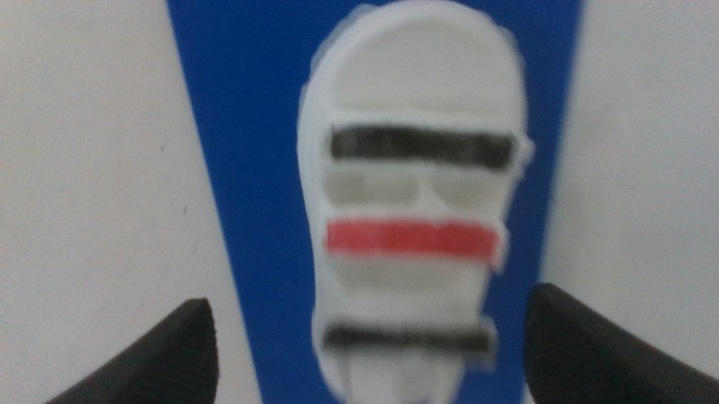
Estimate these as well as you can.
Prompt: distance from camera to the spot at pixel x=288, y=128, in millimetres? Digits only.
Response: 154

Prompt: For this photo, is the spot at pixel x=66, y=351 or the spot at pixel x=582, y=318 closer to the camera?
Response: spot at pixel x=582, y=318

Prompt: How far does the spot at pixel x=2, y=58 sit from the spot at pixel x=288, y=128, in millimetres? Digits only.
Response: 79

Prompt: Which one is closer to the lens, the spot at pixel x=2, y=58 or the spot at pixel x=511, y=256, in this image?
Response: spot at pixel x=2, y=58

Prompt: How much farther off is the spot at pixel x=378, y=233 than the spot at pixel x=713, y=386, in millimetres? Digits only.
Response: 65

